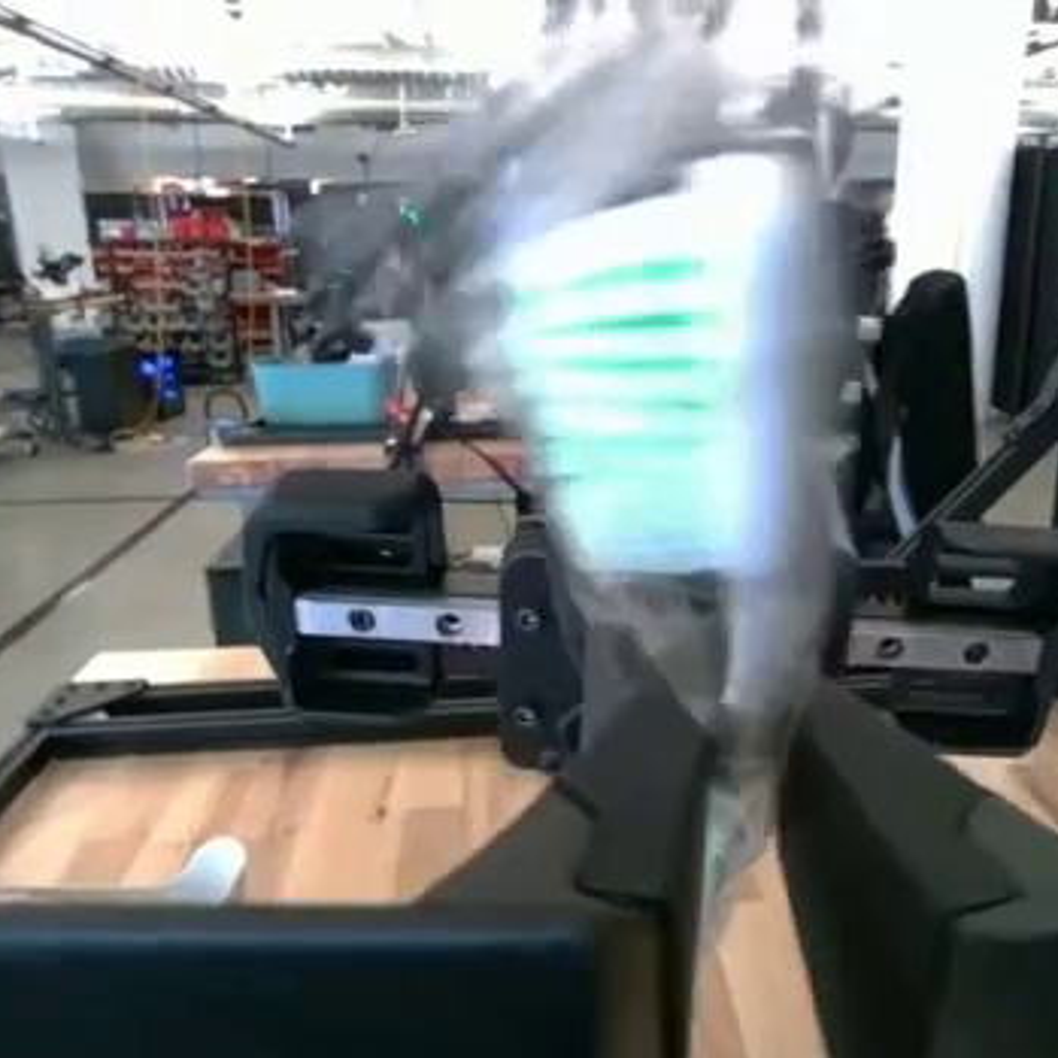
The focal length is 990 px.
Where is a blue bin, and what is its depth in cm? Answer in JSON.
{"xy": [316, 395], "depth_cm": 177.3}
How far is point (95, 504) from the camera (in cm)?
443.3
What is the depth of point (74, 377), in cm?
506.9
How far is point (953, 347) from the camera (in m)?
1.894
